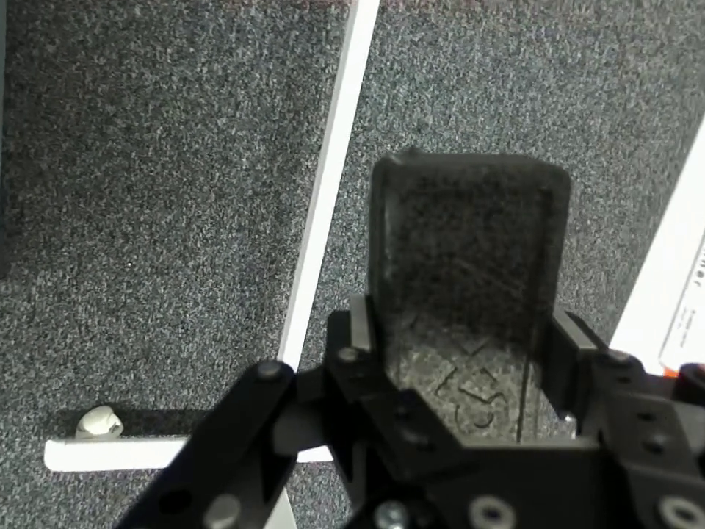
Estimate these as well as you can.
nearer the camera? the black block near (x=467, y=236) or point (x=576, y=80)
black block near (x=467, y=236)

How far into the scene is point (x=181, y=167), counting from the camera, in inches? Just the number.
34.3

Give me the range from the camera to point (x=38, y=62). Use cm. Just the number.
75.2

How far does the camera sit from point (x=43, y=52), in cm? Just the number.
75.1

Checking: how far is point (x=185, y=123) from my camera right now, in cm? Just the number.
85.0

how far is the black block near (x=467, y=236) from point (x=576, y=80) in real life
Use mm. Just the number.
1114

